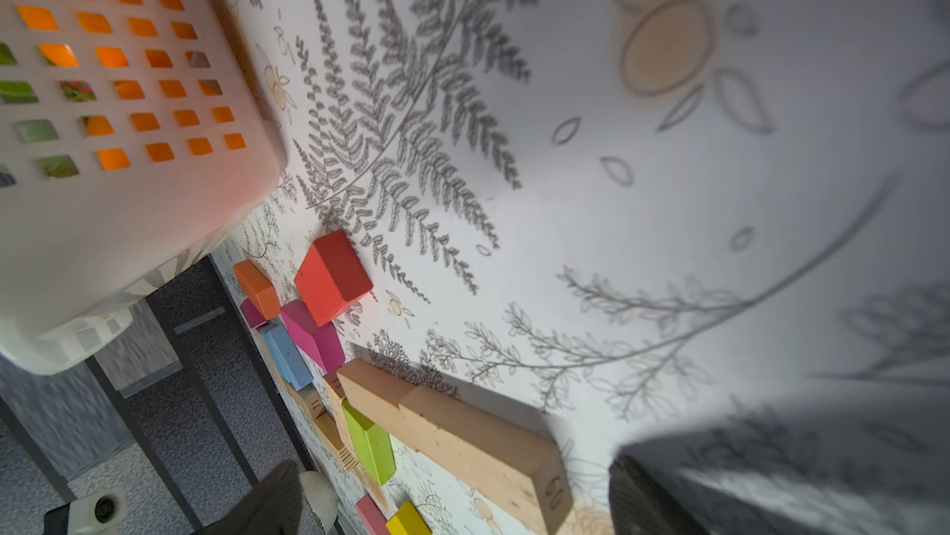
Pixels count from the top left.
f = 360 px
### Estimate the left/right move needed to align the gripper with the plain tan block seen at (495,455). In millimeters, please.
right: 13 millimeters

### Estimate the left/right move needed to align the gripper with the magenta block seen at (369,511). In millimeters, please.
left: 88 millimeters

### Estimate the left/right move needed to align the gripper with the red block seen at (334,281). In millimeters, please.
left: 53 millimeters

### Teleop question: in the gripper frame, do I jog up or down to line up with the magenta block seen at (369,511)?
down

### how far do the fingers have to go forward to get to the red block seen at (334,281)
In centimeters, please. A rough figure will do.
8 centimeters

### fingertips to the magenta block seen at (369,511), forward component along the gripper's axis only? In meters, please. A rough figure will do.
0.17 meters

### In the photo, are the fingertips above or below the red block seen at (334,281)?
below

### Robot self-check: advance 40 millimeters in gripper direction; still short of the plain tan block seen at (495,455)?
nope

